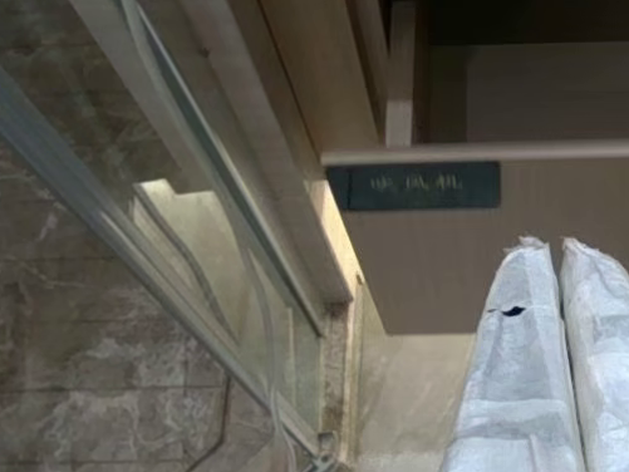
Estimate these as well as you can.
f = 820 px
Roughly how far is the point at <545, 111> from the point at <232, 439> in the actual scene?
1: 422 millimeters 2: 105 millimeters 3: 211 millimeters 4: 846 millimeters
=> 1
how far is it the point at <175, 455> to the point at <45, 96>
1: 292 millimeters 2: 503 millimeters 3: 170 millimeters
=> 2
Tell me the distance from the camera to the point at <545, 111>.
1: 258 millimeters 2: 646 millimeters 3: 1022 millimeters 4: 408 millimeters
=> 2
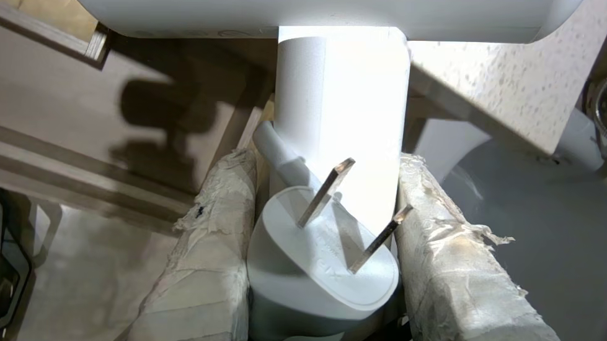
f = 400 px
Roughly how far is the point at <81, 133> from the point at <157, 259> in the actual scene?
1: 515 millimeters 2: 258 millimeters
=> 1
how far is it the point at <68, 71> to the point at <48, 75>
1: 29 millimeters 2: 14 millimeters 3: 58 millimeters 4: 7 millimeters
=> 1
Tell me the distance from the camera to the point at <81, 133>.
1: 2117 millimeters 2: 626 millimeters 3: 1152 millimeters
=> 2
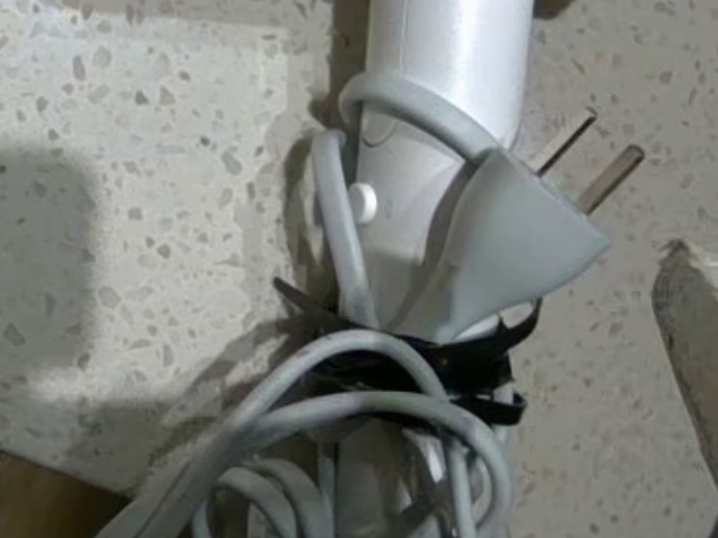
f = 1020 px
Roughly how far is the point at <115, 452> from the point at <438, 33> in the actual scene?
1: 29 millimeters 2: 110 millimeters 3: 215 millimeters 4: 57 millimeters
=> 2
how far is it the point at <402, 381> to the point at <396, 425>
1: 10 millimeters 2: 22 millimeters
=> 1
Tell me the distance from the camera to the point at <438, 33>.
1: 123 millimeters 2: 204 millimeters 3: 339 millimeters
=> 2
